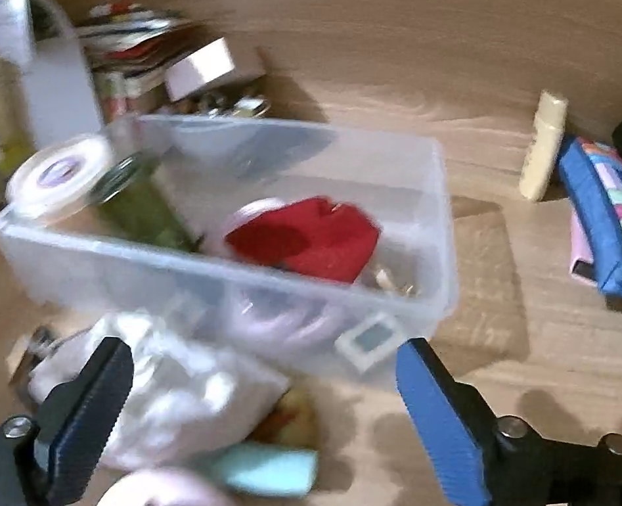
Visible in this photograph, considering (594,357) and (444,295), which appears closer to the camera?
(444,295)

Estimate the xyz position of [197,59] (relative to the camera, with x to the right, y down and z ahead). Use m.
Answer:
(-0.099, -0.175, 0.326)

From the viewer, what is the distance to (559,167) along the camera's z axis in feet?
1.03

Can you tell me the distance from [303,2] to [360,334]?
31.6 cm

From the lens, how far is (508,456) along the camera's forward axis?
0.07 m

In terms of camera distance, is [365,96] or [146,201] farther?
[365,96]

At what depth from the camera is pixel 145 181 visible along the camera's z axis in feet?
0.55

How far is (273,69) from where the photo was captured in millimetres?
386

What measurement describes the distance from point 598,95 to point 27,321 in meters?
0.52

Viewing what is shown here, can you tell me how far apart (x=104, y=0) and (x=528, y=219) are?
0.51 metres

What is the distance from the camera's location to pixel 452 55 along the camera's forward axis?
33.1 cm

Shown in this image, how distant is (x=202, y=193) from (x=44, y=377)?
9.27 inches

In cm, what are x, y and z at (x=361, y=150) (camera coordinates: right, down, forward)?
(3.7, -7.3, 28.5)

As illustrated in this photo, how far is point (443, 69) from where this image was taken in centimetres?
34.2

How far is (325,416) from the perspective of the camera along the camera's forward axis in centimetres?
19.6

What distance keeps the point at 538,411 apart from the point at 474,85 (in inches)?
11.40

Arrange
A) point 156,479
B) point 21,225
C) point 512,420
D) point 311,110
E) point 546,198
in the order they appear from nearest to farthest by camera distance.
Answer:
point 512,420, point 156,479, point 21,225, point 546,198, point 311,110

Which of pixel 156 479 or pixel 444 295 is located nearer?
pixel 156 479

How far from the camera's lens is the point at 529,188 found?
1.125 feet

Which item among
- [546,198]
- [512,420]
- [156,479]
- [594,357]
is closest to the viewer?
[512,420]

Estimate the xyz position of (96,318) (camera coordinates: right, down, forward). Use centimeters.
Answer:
(-13.9, 4.4, 23.6)

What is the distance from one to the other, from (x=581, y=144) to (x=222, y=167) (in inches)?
12.58

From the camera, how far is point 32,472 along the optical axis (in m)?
0.06
